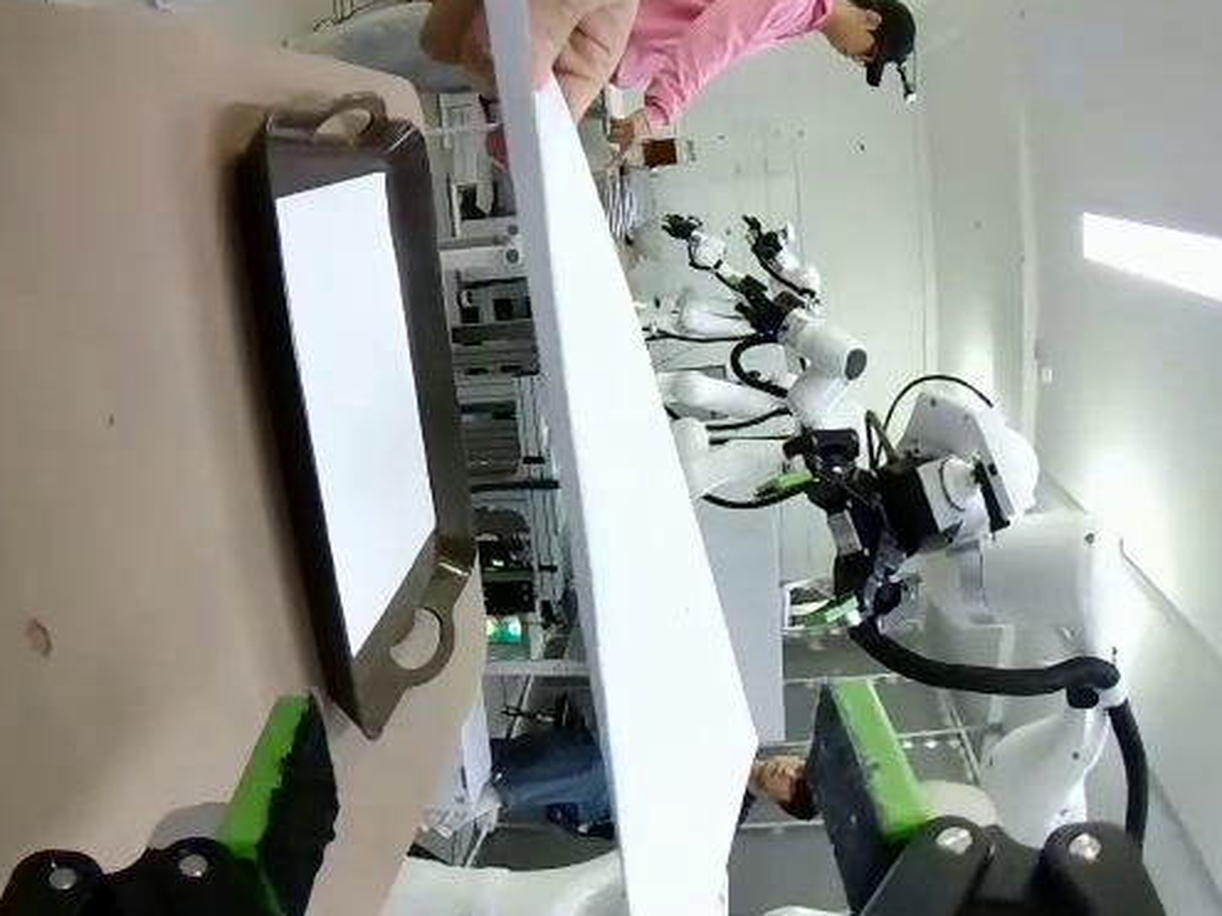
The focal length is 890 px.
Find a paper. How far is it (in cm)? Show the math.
Location: (341, 272)
Opposite edges: (327, 186), (390, 601)
Size in pixels = √((390 - 327)² + (601 - 186)²) = 420 px
True size ≈ 29.9 cm
Distance from the camera = focal length · true size / size in pixels = 890 · 29.9 / 420 = 63.4 cm
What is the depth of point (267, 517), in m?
0.484
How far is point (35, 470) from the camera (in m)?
0.301
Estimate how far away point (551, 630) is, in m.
2.848
